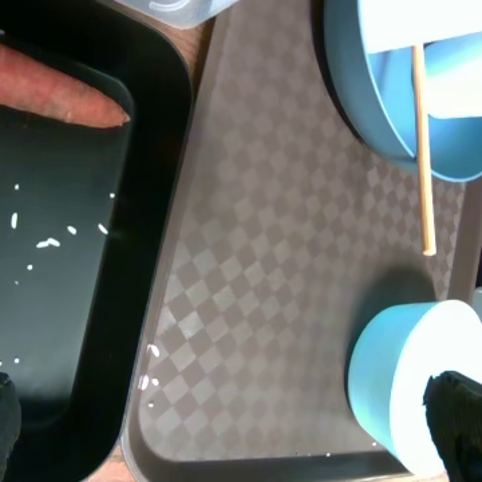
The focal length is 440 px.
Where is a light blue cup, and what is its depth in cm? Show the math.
Pixel: (421, 340)
Edge pixels: (381, 444), (451, 300)
Size in pixels = sqrt((451 - 381)^2 + (444 - 300)^2) = 160 px
True size: about 10.4 cm
Distance = focal length * true size / size in pixels = 440 * 10.4 / 160 = 28.6 cm
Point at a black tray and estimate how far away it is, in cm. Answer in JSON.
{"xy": [58, 320], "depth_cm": 19.4}
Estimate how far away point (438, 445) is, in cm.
9.5
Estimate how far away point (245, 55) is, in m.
0.25
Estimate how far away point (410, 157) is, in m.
0.27
